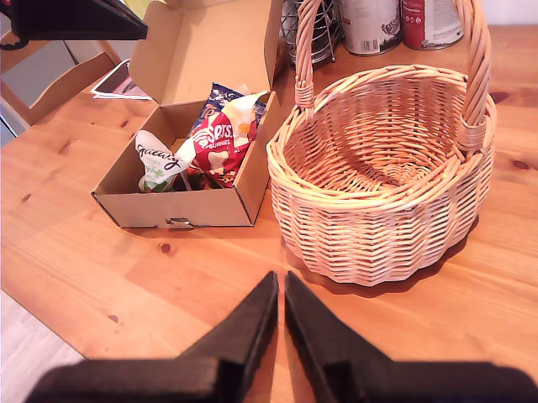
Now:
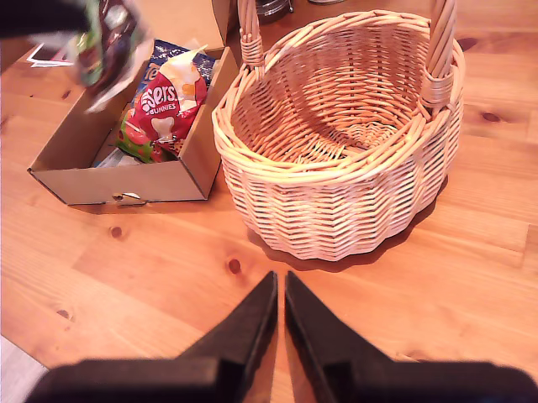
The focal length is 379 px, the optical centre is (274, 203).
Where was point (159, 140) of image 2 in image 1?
[210, 171]
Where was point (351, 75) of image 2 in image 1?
[390, 119]
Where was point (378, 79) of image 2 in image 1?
[414, 124]
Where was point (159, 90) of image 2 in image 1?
[219, 127]
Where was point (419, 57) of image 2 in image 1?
[453, 107]
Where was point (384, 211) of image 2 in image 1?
[419, 241]
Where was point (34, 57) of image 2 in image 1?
[97, 89]
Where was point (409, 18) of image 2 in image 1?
[446, 72]
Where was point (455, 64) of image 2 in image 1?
[487, 114]
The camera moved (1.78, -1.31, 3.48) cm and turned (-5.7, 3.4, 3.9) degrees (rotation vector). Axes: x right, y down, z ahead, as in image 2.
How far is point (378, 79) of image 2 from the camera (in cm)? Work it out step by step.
Match in image 1: (414, 124)
Lens distortion: small
Corrected for the turn = (414, 124) rotated by (5.7, -3.4, -3.9) degrees = (385, 77)
Shift in x = 385 - 378 = 7 px, too small to triangulate
Depth ≈ 38.4 cm
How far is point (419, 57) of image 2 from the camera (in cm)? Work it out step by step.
Match in image 1: (453, 107)
Lens distortion: small
Corrected for the turn = (453, 107) rotated by (5.7, -3.4, -3.9) degrees = (423, 57)
Shift in x = 423 - 419 = 4 px, too small to triangulate
Depth ≈ 34.8 cm
